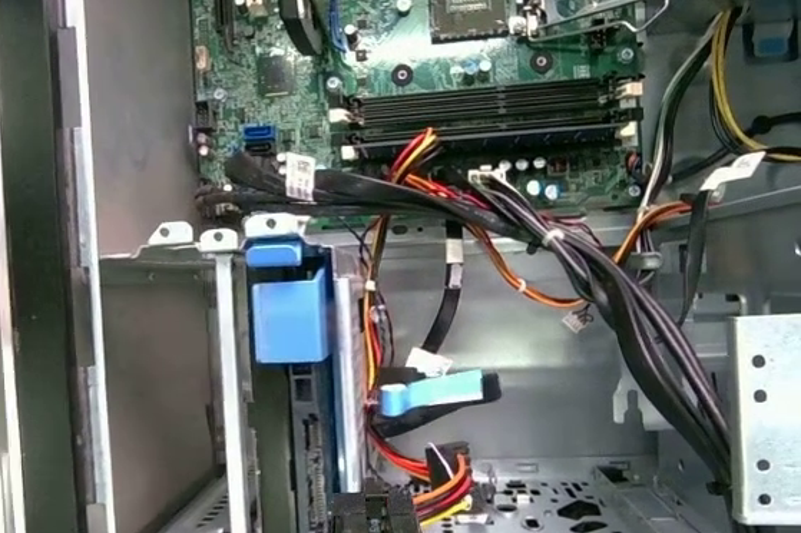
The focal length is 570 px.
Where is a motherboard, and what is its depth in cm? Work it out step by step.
Location: (337, 49)
Endpoints: (197, 78), (638, 78)
Apparent size = 638 − 197 = 441 px
True size ≈ 24.0 cm
Depth = focal length × true size ÷ apparent size = 570 × 24.0 ÷ 441 = 31.0 cm
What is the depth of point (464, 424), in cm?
33.0
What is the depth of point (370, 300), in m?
0.27
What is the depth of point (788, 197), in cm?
18.0
